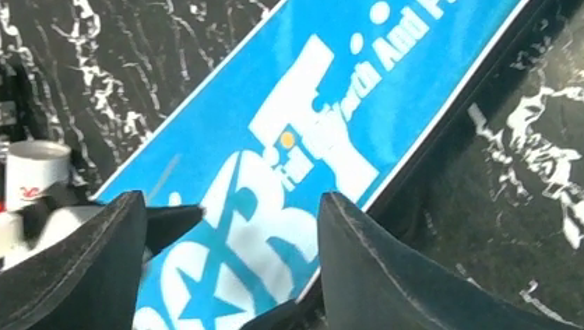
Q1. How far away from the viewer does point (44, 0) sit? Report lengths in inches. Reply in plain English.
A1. Point (44, 0) lies at roughly 25.6in from the camera.

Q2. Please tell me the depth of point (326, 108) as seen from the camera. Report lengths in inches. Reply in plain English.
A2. In camera coordinates, point (326, 108) has a depth of 15.3in.

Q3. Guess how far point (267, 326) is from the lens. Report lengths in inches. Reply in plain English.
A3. From where the picture was taken, point (267, 326) is about 13.6in away.

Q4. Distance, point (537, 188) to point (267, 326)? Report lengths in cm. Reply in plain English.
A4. The Euclidean distance from point (537, 188) to point (267, 326) measures 16.9cm.

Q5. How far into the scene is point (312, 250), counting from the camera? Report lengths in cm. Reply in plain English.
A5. Point (312, 250) appears at a camera distance of 41.9cm.

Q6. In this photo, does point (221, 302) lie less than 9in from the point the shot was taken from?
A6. No

